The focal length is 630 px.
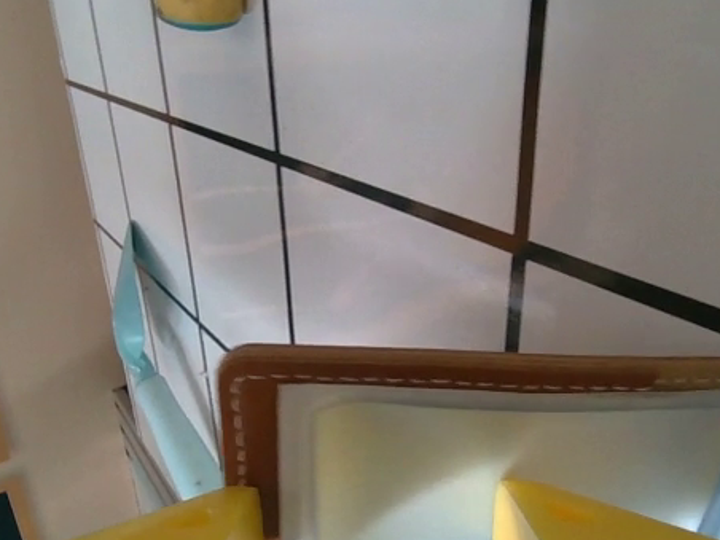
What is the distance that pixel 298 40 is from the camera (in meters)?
0.172

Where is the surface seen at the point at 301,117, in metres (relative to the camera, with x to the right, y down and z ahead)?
(-0.017, -0.044, 0.181)

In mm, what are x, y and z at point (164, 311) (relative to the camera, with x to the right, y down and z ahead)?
(-113, 24, 365)

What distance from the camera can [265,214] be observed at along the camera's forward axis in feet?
0.714

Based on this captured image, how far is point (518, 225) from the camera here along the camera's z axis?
123 millimetres

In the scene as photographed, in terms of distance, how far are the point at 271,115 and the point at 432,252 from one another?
79 millimetres

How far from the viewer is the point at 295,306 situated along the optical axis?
0.217m

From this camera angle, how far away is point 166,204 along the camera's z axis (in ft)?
1.015

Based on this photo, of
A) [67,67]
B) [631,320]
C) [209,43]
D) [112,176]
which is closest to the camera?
[631,320]

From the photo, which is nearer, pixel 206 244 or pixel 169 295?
pixel 206 244

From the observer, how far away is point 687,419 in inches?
3.51

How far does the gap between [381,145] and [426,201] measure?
0.064ft

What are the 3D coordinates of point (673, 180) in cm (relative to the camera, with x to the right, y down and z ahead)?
(4.7, -1.3, 9.4)

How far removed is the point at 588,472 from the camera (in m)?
0.091

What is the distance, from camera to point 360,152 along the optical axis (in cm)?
16.1

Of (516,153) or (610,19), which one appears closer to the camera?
(610,19)

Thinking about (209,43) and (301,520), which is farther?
(209,43)

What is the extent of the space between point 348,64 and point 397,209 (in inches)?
1.49

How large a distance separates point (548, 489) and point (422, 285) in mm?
75

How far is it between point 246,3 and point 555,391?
6.11 inches

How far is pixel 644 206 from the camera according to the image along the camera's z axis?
0.326 ft

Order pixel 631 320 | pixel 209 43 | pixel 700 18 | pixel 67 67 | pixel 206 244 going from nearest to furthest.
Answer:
pixel 700 18 < pixel 631 320 < pixel 209 43 < pixel 206 244 < pixel 67 67

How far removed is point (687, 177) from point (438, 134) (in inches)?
2.17
